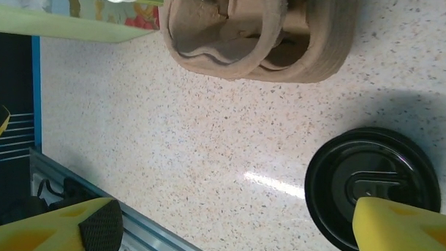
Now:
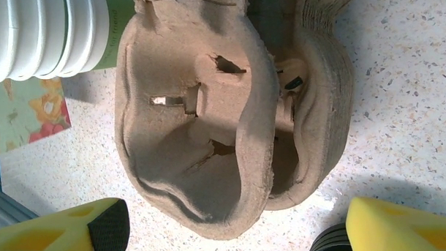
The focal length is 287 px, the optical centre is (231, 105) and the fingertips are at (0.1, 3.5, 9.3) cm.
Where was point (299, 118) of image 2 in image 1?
out of view
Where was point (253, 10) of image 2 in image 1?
out of view
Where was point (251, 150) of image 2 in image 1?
out of view
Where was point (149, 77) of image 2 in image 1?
out of view
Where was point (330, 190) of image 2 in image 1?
[341, 109]
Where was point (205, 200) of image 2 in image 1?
[232, 53]
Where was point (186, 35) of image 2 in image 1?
out of view
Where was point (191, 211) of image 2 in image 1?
[221, 61]
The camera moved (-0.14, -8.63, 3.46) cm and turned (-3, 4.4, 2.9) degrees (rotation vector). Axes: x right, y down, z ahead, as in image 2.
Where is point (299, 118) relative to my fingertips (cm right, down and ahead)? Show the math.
Same point in image 1: out of view, so can't triangulate
Depth ≈ 14.1 cm
Right of the camera = (x - centre x) × depth / focal length = (299 - 231) × 14.1 / 287 = 3.3 cm
Down from the camera = (y - centre y) × depth / focal length = (118 - 105) × 14.1 / 287 = 0.6 cm
From the fingertips = (right, down, depth) - fingertips = (3.3, 0.6, 14.1) - (0.1, 3.5, 9.3) = (3.2, -2.9, 4.8) cm
Between the fingers? no
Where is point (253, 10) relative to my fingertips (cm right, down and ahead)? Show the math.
Same point in image 1: out of view, so can't triangulate
Depth ≈ 14.1 cm
Right of the camera = (x - centre x) × depth / focal length = (253 - 231) × 14.1 / 287 = 1.1 cm
Down from the camera = (y - centre y) × depth / focal length = (10 - 105) × 14.1 / 287 = -4.7 cm
From the fingertips = (right, down, depth) - fingertips = (1.1, -4.7, 14.1) - (0.1, 3.5, 9.3) = (1.0, -8.2, 4.8) cm
Between the fingers? no
